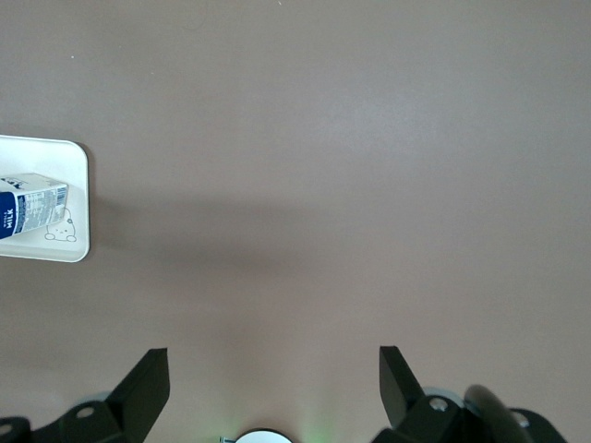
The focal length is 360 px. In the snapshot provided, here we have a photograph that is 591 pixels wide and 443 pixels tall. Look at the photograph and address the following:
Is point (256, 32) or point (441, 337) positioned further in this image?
point (441, 337)

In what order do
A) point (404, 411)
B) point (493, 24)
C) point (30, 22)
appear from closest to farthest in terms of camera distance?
point (404, 411)
point (493, 24)
point (30, 22)

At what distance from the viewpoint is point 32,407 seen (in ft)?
2.380

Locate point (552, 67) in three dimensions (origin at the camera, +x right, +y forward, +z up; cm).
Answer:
(40.1, 55.7, 24.4)

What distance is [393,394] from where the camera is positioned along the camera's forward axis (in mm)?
125

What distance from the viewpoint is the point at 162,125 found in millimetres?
607

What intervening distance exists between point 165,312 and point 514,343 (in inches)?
25.38

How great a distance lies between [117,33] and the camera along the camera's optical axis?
58.5 centimetres

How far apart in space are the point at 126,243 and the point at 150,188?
11.3 centimetres

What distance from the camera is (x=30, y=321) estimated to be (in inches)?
27.14

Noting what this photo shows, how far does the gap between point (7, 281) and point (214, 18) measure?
0.618 metres

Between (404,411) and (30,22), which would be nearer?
(404,411)

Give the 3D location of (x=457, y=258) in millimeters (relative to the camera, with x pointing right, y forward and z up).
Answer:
(278, 620, -63)

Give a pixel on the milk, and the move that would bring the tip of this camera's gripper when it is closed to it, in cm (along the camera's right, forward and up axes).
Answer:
(32,210), offset (-40.9, 39.6, 7.9)

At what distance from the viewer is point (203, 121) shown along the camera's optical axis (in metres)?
0.602

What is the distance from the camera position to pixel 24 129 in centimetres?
62.1

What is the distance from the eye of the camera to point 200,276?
25.68 inches

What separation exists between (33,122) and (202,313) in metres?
0.449
